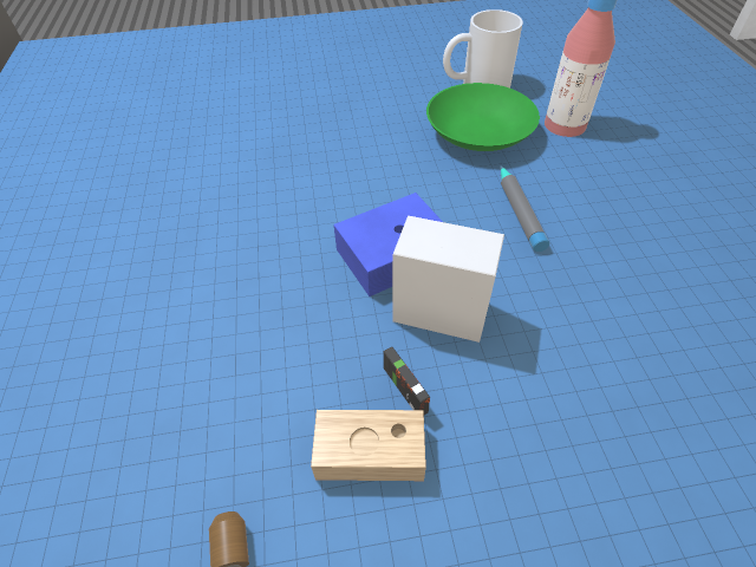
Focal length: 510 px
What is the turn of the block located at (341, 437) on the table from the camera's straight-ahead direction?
~88°.
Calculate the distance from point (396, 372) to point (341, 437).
~7.3 cm.
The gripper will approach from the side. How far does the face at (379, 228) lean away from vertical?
~90°.
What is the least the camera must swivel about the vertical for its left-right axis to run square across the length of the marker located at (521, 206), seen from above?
~8°.
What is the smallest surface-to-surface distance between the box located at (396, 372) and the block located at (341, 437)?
~0.6 cm.
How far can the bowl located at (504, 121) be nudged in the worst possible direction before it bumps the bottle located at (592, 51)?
~2.0 cm.
